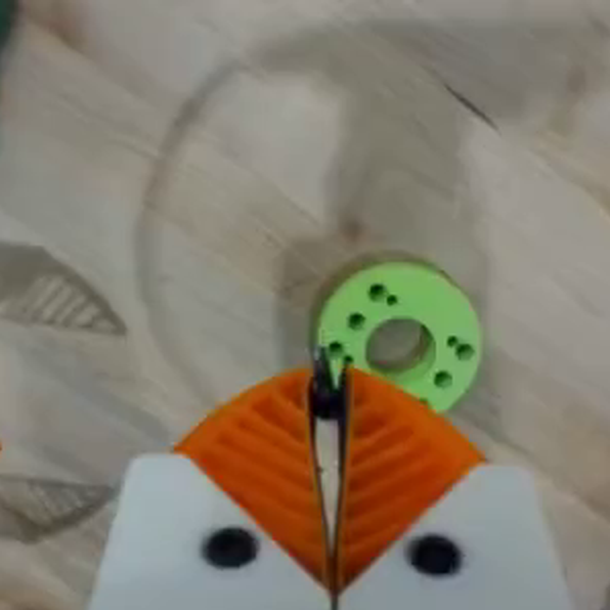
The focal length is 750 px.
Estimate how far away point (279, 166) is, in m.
0.386
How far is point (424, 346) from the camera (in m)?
0.408
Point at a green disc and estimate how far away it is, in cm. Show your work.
Pixel: (398, 336)
Endpoints: (326, 299), (480, 356)
Size in the image = sqrt((480 - 326)**2 + (356 - 299)**2) = 164 px
True size ~ 8.8 cm
Depth = focal length * true size / size in the image = 750 * 8.8 / 164 = 40.2 cm
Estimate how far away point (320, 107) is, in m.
0.377
